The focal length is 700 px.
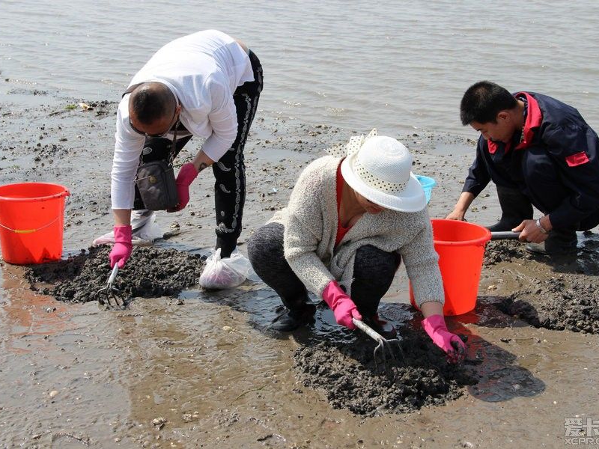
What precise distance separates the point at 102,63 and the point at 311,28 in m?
3.76

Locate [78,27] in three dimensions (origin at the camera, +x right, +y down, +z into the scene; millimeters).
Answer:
(-4230, -3772, 13393)

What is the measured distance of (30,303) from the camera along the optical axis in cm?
379

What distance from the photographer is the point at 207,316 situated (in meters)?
3.68

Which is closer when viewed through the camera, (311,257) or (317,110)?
(311,257)

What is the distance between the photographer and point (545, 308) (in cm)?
361

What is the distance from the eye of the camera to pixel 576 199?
12.9ft

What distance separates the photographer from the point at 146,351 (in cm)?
331

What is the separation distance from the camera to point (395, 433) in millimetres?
2676

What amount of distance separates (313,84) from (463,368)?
654 cm

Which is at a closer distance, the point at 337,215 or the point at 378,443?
the point at 378,443

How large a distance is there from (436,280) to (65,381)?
1.68 metres

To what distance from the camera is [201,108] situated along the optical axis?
3.43m

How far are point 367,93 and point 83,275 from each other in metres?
5.34

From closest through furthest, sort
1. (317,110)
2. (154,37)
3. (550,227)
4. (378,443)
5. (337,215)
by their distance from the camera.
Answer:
1. (378,443)
2. (337,215)
3. (550,227)
4. (317,110)
5. (154,37)

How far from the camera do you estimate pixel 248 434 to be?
269 cm

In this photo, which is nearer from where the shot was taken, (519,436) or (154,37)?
(519,436)

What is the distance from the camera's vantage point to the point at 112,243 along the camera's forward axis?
4407mm

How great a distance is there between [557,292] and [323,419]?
5.52 feet

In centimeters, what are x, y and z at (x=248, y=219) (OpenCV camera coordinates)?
(-37, -4, 508)

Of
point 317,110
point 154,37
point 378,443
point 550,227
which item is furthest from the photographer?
point 154,37

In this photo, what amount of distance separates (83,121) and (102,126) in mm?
297

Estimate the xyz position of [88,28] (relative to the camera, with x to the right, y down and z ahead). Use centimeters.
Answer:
(-399, -371, 1327)
